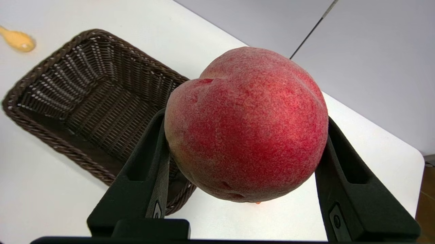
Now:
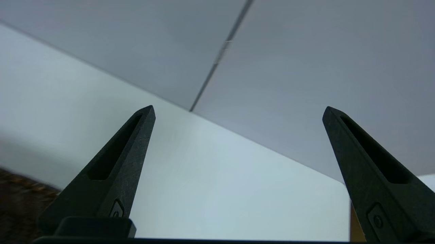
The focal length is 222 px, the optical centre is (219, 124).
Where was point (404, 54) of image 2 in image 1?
out of view
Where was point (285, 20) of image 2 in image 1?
out of view
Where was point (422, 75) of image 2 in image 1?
out of view
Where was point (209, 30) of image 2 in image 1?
out of view
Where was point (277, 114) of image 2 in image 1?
[368, 69]
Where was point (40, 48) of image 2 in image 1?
[181, 11]
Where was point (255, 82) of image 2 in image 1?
[354, 37]
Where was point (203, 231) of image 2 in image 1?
hidden
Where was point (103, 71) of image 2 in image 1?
[222, 31]
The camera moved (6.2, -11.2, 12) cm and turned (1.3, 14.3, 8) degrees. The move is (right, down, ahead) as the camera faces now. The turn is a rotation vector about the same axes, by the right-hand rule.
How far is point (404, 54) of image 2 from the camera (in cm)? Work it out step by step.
In image 1: out of view, so can't triangulate
Depth ~ 23.0 cm
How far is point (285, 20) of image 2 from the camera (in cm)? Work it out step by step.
In image 1: out of view, so can't triangulate
Depth ~ 23.8 cm
